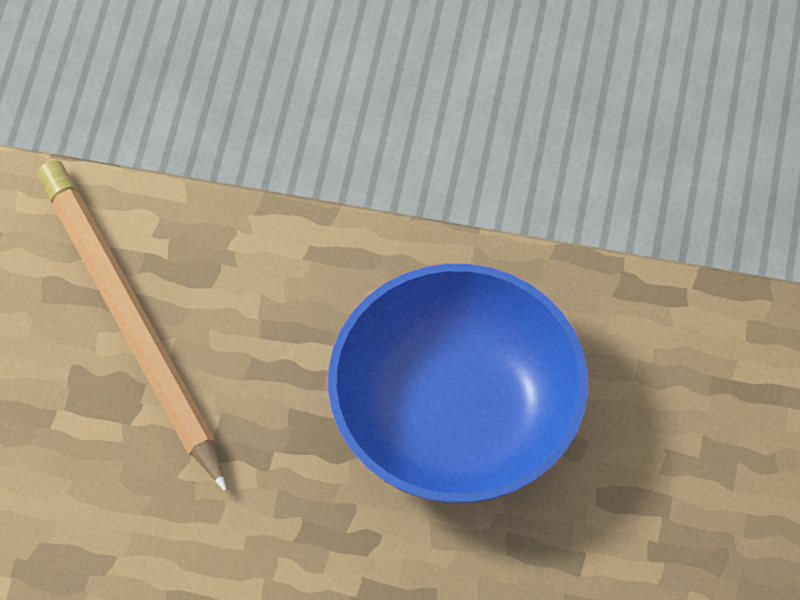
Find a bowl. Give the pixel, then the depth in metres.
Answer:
[457, 383], 0.801 metres

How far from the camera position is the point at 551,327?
79.2 cm

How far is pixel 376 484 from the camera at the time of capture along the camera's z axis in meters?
0.789

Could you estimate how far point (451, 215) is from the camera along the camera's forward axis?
1.866 metres

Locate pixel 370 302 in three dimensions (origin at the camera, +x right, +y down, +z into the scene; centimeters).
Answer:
(-1.0, 0.1, 78.9)

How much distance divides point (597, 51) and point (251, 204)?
1.133 metres

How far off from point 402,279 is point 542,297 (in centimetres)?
4.9

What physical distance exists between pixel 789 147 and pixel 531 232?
232mm

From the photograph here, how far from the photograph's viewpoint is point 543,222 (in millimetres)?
1863

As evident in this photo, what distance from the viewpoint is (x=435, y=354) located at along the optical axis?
806 millimetres

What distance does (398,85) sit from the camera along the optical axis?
75.60 inches

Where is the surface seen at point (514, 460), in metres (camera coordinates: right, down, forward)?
(0.040, 0.056, 0.785)

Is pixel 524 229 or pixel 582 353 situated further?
pixel 524 229

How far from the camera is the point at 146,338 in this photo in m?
0.803

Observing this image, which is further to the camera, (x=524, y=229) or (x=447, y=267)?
(x=524, y=229)

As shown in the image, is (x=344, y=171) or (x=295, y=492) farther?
(x=344, y=171)

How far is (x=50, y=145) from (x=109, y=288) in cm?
110.8

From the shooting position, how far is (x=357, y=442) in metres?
0.771
